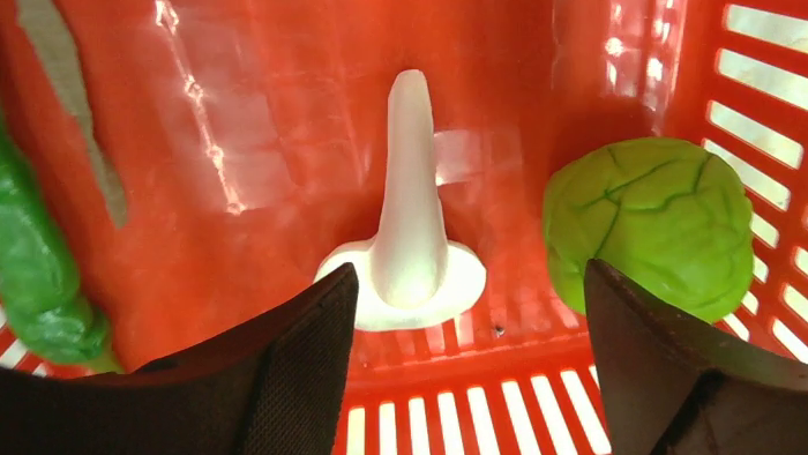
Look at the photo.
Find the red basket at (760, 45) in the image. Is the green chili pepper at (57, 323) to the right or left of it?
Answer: Left
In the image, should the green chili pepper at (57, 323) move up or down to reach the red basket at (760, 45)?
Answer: Up
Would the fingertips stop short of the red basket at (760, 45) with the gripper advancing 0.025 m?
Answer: Yes
